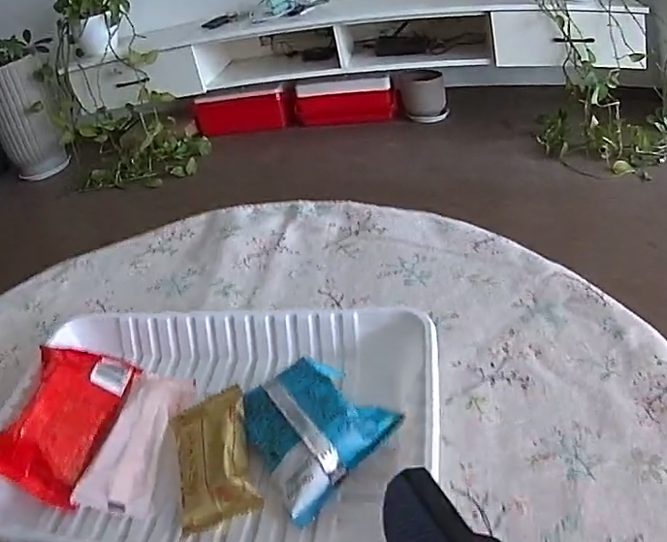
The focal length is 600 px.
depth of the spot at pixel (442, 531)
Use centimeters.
9.0 cm.

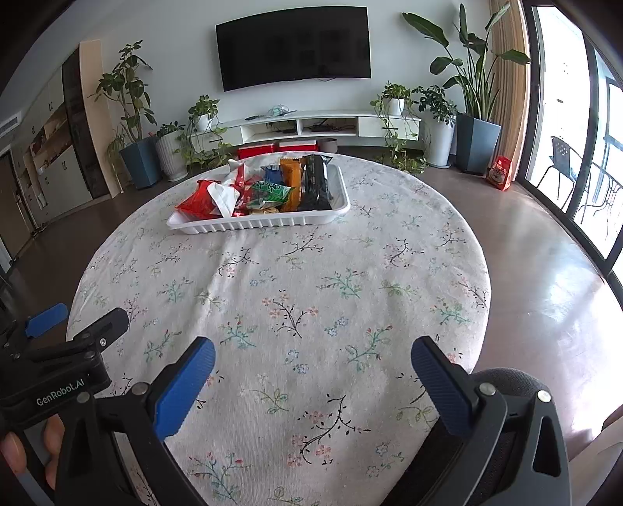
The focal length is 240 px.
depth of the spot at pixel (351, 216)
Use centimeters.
34.5 cm.

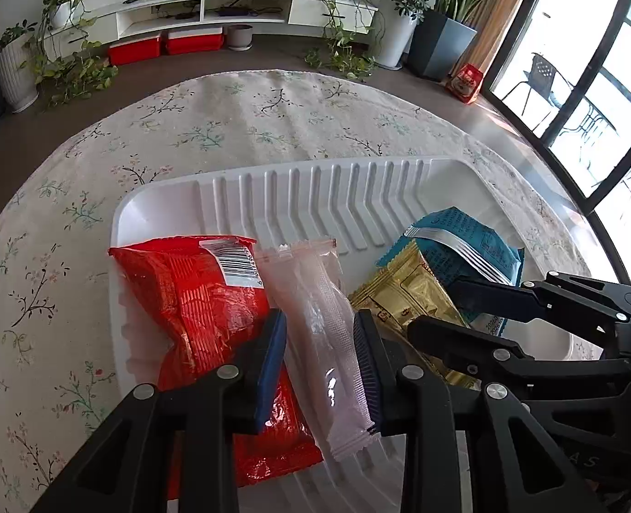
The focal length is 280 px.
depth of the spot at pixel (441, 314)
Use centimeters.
14.0 cm.

